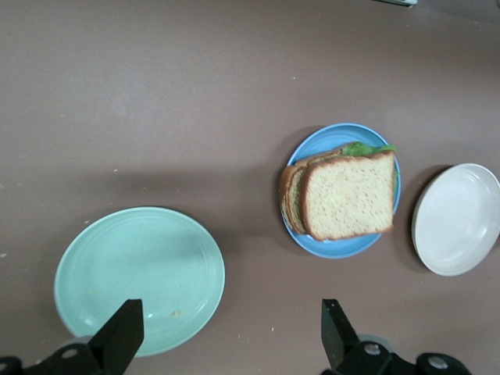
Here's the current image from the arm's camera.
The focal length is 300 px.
**Looking at the image, how far left or right of the fingertips is the slice at (348, 191)?
A. 13.4 centimetres left
B. 13.4 centimetres right**
B.

**Does the blue plate at (330, 137) appear on the right-hand side relative to the gripper?
A. Yes
B. No**
A.

**For the gripper to line up with the blue plate at (330, 137), what vertical move in the gripper frame is needed?
A. 11.5 centimetres up
B. 11.5 centimetres down**
A.

**vertical offset of the slice at (348, 191) from the tool axis in the end effector's frame?
A. 4.1 centimetres up
B. 4.1 centimetres down**
A.

